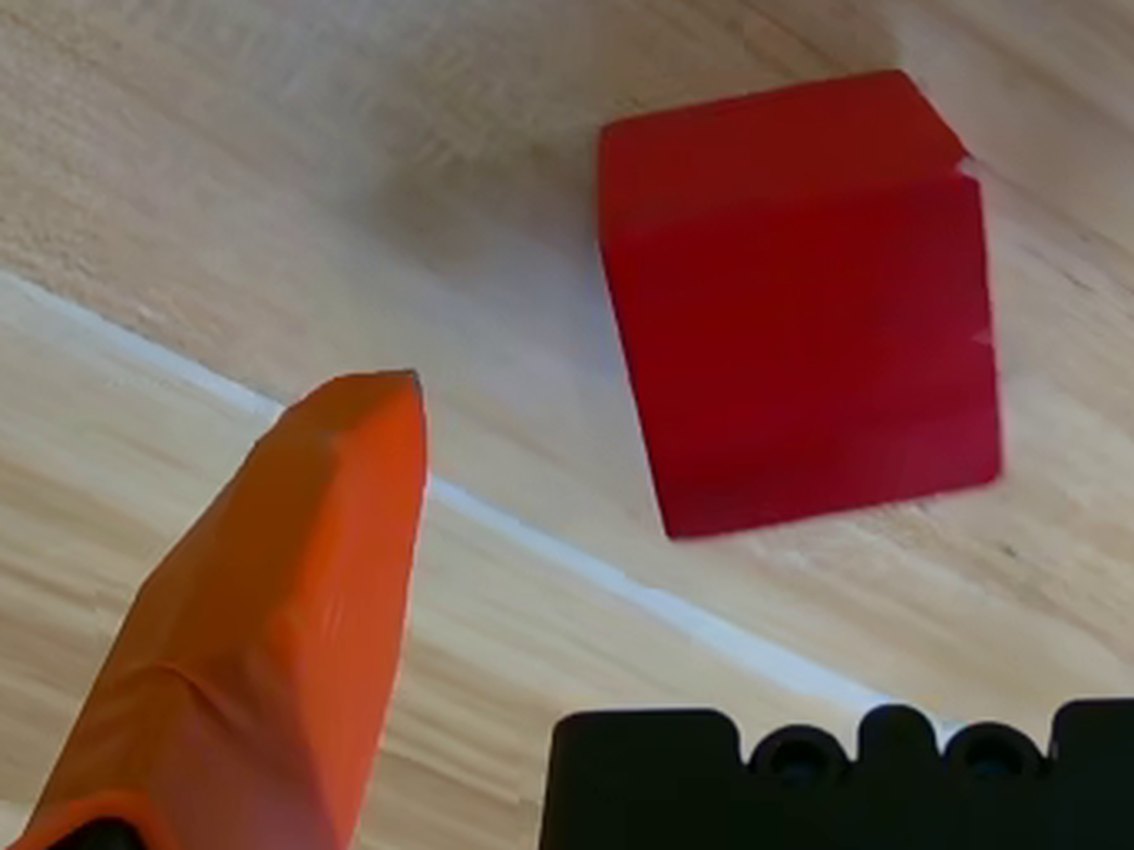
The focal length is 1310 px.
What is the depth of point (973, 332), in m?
0.140
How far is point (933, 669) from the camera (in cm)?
21.5
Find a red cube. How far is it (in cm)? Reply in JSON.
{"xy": [798, 302], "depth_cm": 13.7}
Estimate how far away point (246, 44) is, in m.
0.161
